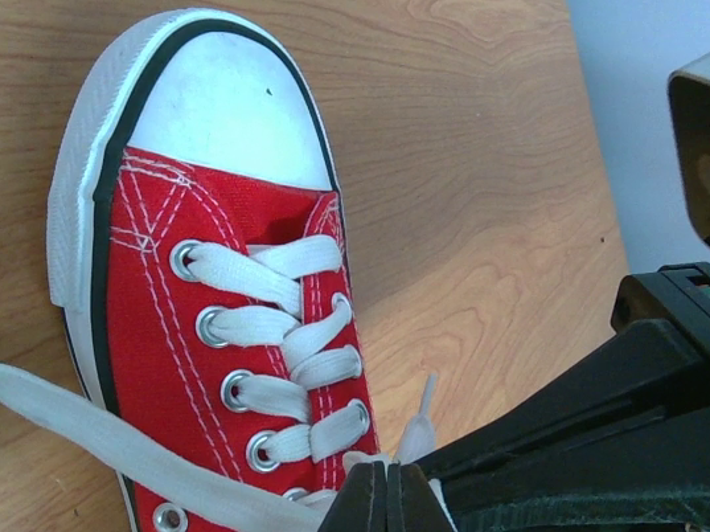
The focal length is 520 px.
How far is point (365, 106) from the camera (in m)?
0.249
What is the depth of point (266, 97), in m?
0.140
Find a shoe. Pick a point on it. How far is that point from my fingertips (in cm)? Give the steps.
Where the fingertips would meet: pixel (387, 496), depth ≈ 9.5 cm
Shoe: pixel (198, 277), depth ≈ 11.9 cm
Forward = object depth − fingertip depth = 11.9 − 9.5 = 2.4 cm
Right of the fingertips ≈ -4.3 cm
Down from the fingertips ≈ -4.2 cm
Distance = √(forward² + right² + down²) = √(2.4² + (-4.3)² + (-4.2)²) = 6.5 cm
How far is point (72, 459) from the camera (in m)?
0.135
